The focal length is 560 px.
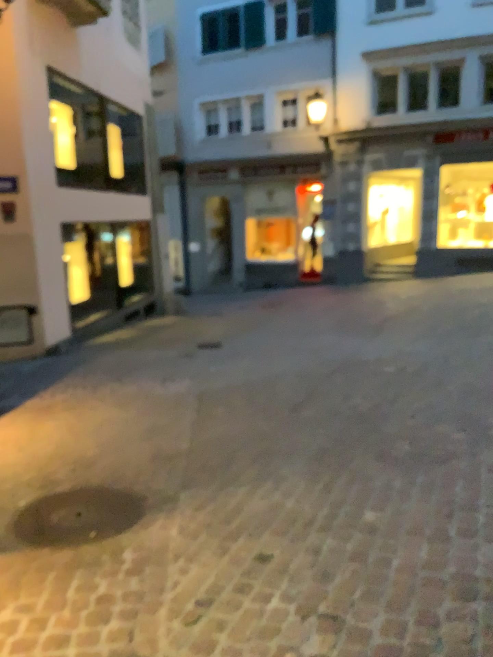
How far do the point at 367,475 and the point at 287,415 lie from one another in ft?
4.41

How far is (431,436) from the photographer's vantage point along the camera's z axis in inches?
142

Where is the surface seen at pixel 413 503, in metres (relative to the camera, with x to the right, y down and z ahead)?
(0.83, 0.90, 2.75)

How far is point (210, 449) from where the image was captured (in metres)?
3.90

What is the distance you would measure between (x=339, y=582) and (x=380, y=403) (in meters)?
2.42

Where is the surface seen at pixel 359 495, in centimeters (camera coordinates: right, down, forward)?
(60, 91, 292)

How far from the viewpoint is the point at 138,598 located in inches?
88.0

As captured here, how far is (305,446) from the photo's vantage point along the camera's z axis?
147 inches

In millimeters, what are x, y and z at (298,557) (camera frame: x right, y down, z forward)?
(226, 1017, 2396)

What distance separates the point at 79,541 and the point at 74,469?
3.22 feet

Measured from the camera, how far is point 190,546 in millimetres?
2604

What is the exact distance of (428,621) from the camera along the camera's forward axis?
1902 millimetres

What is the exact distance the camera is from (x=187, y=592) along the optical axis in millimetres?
2242

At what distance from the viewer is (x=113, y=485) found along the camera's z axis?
3.39m

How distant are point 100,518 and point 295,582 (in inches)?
48.4

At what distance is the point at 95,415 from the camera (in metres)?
4.81
